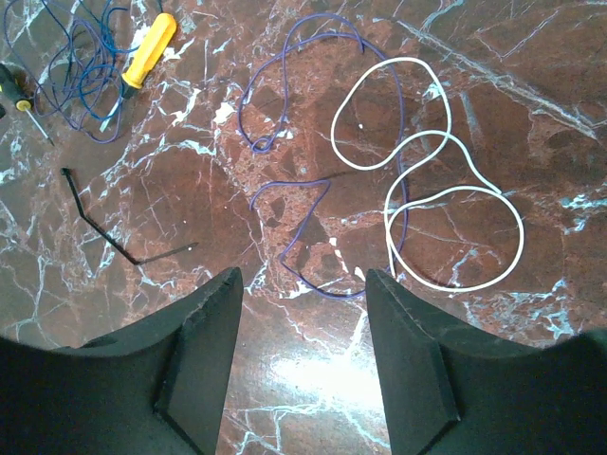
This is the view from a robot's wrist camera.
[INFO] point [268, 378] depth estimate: 0.298 m
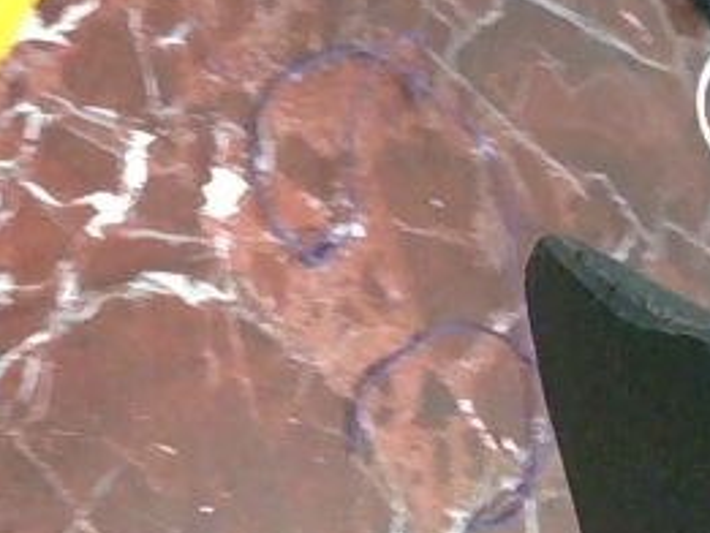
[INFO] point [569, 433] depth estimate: 0.141 m
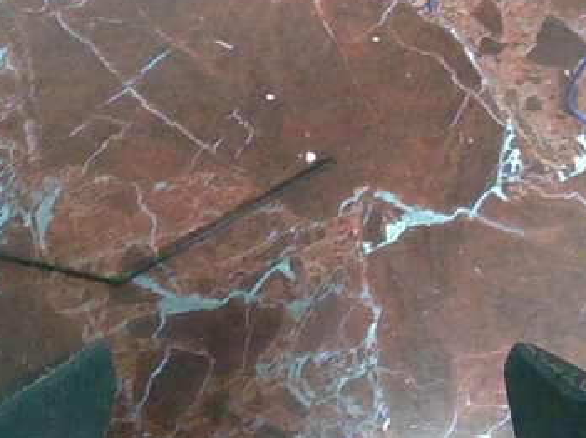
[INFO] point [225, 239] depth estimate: 0.211 m
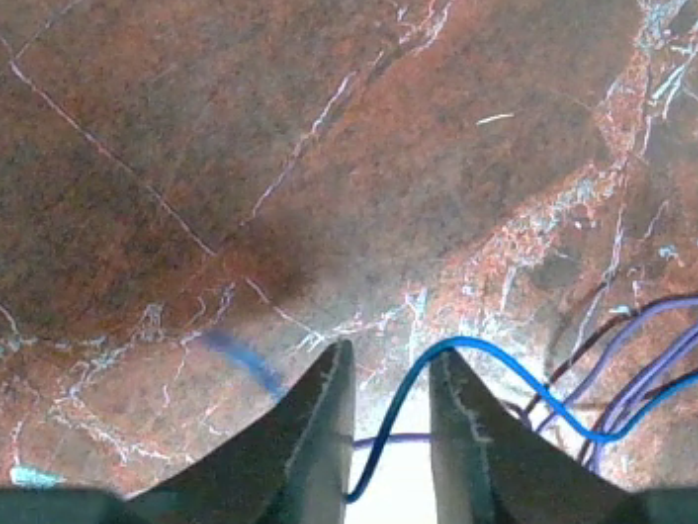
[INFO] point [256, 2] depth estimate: 0.152 m
